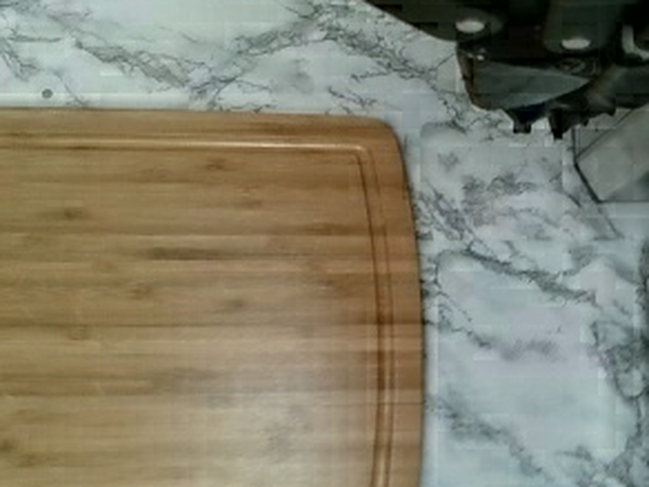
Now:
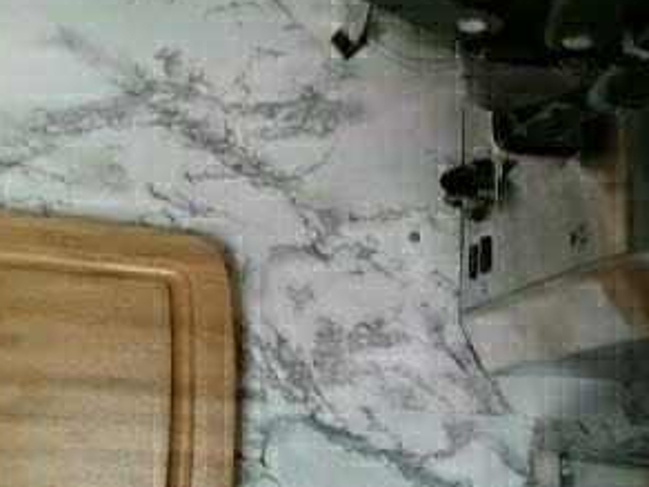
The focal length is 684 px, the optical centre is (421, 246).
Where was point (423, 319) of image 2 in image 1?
[544, 170]
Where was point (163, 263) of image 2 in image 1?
[351, 140]
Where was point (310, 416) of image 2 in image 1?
[466, 249]
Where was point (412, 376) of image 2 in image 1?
[540, 215]
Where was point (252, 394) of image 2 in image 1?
[422, 236]
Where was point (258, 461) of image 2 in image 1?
[433, 283]
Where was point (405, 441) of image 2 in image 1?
[540, 263]
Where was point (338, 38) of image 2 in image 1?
out of view
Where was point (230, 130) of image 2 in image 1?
[380, 37]
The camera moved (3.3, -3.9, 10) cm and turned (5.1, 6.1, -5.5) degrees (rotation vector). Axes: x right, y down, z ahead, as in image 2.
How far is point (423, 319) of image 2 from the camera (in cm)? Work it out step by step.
Match in image 1: (544, 170)
Lens distortion: small
With the camera's turn undone = (544, 170) rotated by (-5.1, -6.1, 5.5) degrees = (473, 240)
Shift in y = 240 - 319 = -79 px
Pixels from centre = 240 - 246 = -6 px
Depth = (focal length · move down - pixels from centre · move ahead) / shift = (684 · (-3.9) - (-6) · 10) / (-79) = (-2667.6 - (-60)) / (-79) = -2607.6 / (-79) = 33.0 cm
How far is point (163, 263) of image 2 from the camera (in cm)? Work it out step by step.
Match in image 1: (351, 140)
Lens distortion: small
With the camera's turn undone = (351, 140) rotated by (-5.1, -6.1, 5.5) degrees = (285, 191)
Shift in x = 285 - 163 = 122 px
Pixels from centre = 285 - 421 = -136 px
Depth = (focal length · move right - pixels from centre · move ahead) / shift = (684 · 3.3 - (-136) · 10) / 122 = (2257.2 - (-1360)) / 122 = 3617.2 / 122 = 29.6 cm
